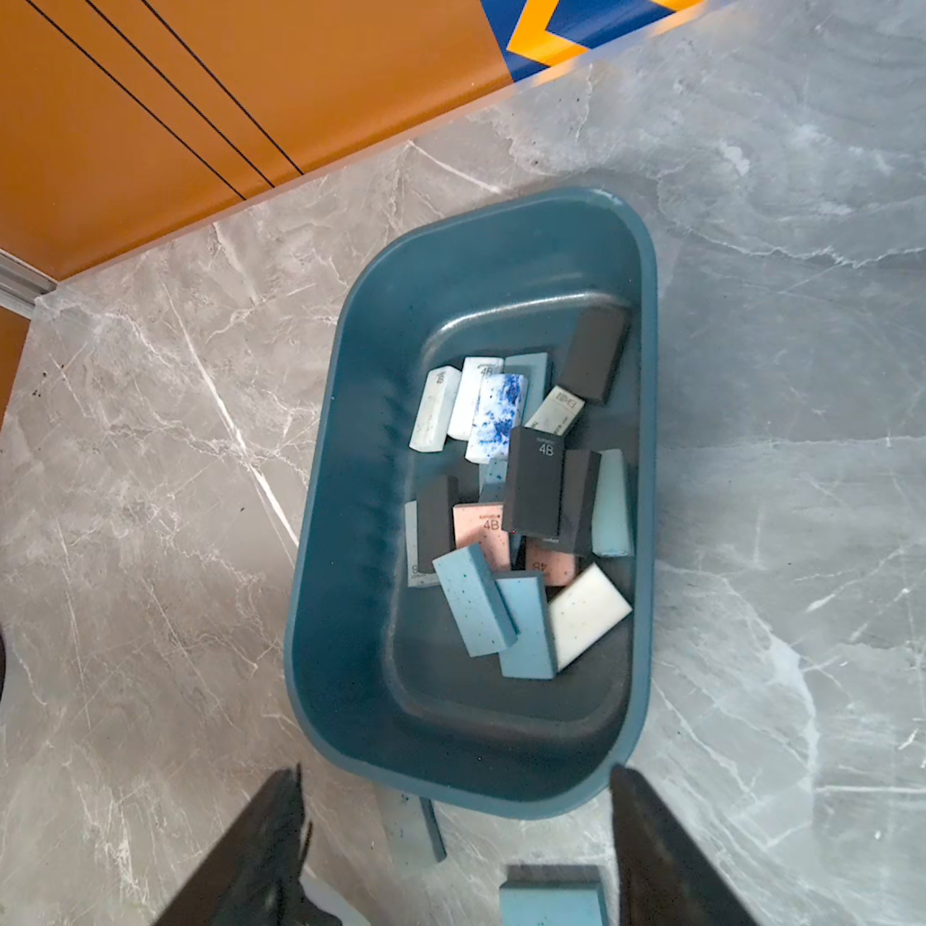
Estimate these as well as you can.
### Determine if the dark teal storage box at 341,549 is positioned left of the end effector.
Yes

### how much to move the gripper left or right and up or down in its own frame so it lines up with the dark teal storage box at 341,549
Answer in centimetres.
Left: 6.1 cm / down: 6.9 cm.

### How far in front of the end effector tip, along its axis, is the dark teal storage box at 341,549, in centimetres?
Approximately 18.1 cm.

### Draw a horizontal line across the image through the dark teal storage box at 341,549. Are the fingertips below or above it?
Below.

